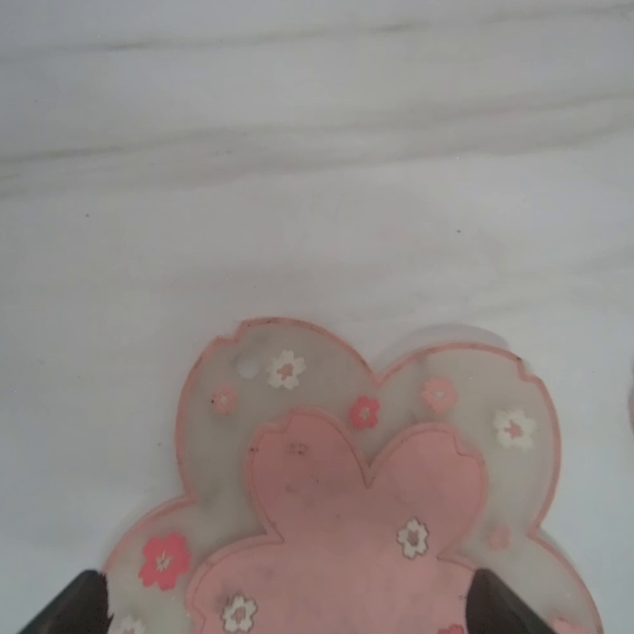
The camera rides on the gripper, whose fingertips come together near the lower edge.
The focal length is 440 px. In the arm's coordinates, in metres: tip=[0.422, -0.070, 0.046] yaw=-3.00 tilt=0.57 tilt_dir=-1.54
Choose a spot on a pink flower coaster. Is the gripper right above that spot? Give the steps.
Pink flower coaster: pixel (364, 483)
Going straight down, the gripper lands at: (274, 544)
Error right in the image ~ 0.028 m
Error up in the image ~ 0.016 m
Image right, in the arm's axes = (cos(yaw), sin(yaw)) = (cos(-3.00), sin(-3.00)) = (-0.990, -0.141)
Image up, in the arm's axes = (-sin(yaw), cos(yaw)) = (0.141, -0.990)
Move = error right * image right + error up * image up = 0.028 * (-0.990, -0.141) + 0.016 * (0.141, -0.990) = (-0.025, -0.020) m
New position = tip + move = (0.422, -0.070) + (-0.025, -0.020) = (0.397, -0.090) m
Length of the move = sqrt((-0.025)**2 + (-0.020)**2) = 0.032 m
Lined up (within 0.02 m)? 0.032 >= 0.02, so no
